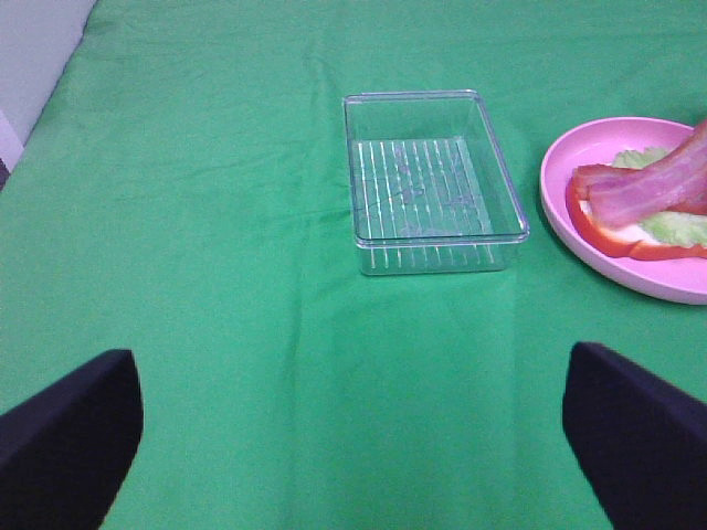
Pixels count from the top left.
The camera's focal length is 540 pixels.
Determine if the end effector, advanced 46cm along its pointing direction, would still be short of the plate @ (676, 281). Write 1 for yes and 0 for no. 0
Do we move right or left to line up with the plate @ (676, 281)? right
